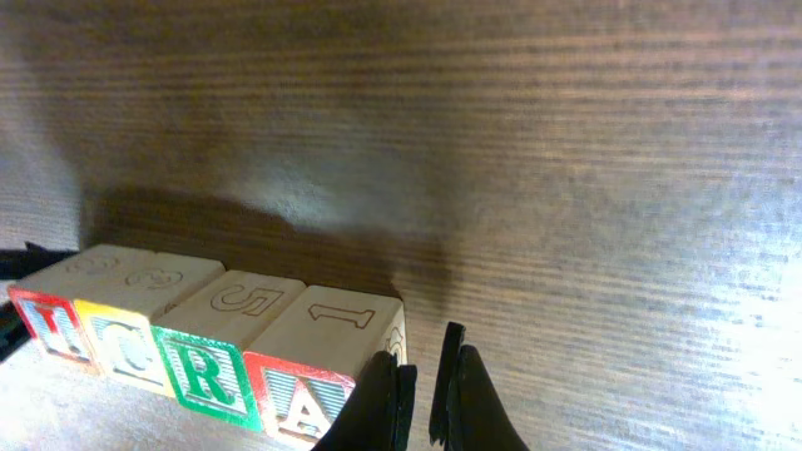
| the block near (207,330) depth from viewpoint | 103 mm. |
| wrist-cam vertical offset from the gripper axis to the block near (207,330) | 4 mm up. |
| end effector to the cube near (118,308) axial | 17 mm. |
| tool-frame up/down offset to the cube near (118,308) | 5 mm up. |
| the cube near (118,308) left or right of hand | Left. |
